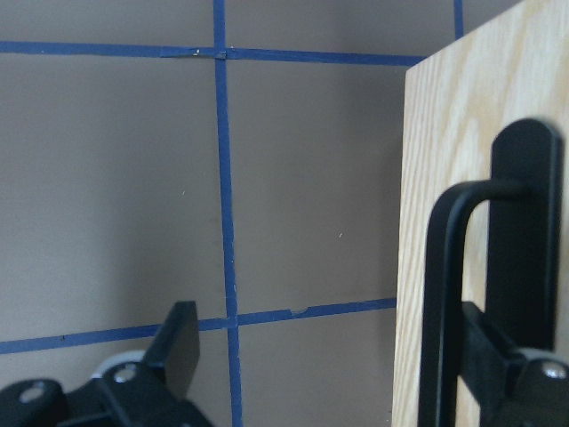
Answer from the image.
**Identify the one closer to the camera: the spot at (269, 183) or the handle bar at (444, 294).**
The handle bar at (444, 294).

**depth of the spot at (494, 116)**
8 inches.

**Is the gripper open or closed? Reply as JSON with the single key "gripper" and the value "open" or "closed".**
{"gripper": "open"}

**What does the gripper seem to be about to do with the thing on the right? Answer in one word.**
Grasp

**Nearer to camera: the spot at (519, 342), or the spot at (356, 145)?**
The spot at (519, 342).

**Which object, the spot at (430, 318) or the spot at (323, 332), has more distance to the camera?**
The spot at (323, 332).

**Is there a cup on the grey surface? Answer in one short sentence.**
No, there is no cup on the grey surface.

